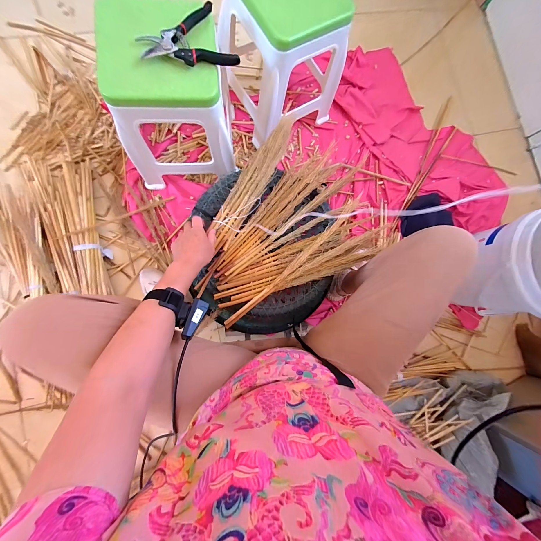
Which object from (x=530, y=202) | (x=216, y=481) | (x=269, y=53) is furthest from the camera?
(x=530, y=202)

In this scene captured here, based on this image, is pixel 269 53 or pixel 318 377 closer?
pixel 318 377

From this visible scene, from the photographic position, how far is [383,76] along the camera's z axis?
2.903 ft

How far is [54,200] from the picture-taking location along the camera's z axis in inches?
26.70

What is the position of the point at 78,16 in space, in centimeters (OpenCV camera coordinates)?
(-68.7, -90.7, 82.0)

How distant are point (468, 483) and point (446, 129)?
115.6 cm

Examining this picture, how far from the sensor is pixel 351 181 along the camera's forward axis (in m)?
0.865

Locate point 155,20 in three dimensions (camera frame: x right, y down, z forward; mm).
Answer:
(-241, -525, 483)

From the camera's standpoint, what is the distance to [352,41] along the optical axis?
118.4 cm

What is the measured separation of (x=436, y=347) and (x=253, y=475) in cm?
88.5

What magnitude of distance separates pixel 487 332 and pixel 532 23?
1.215m

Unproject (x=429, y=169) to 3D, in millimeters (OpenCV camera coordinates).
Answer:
(633, -399, 911)

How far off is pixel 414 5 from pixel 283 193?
1323 millimetres

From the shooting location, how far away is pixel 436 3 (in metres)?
1.019

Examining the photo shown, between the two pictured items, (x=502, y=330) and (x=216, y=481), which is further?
(x=502, y=330)

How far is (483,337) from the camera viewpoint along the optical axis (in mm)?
824

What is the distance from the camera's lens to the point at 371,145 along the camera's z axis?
862 mm

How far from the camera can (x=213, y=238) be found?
50.2 centimetres

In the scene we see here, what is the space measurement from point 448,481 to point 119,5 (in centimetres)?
86.9

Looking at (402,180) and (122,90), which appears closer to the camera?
(122,90)

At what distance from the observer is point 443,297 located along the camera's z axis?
0.374 metres

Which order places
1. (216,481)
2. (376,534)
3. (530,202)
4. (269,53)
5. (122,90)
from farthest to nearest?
(530,202), (269,53), (122,90), (216,481), (376,534)

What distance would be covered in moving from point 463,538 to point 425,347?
792 millimetres
